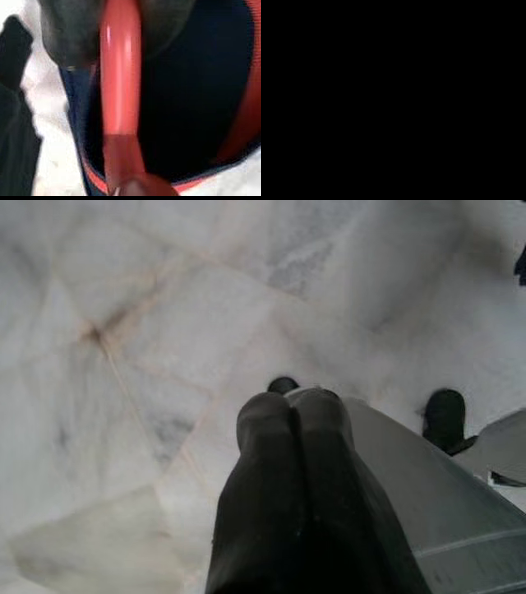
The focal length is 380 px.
- Report the depth value at the surface at <101, 9>. In centimetres, please. Number only.
= 6.6
- depth from camera for the surface at <126, 54>
In centimetres, please. Number only.
= 7.0
- At what distance from the camera does the surface at <140, 29> appear? In centimetres, please. Number only.
= 7.0
- Can you estimate how far the surface at <129, 125> is from the surface at <73, 25>? In centimetres, please. Number only.
= 2.2
- Measure how far the surface at <101, 9> and the surface at <125, 43> are from each other. In centimetres, please. Number only.
= 0.8
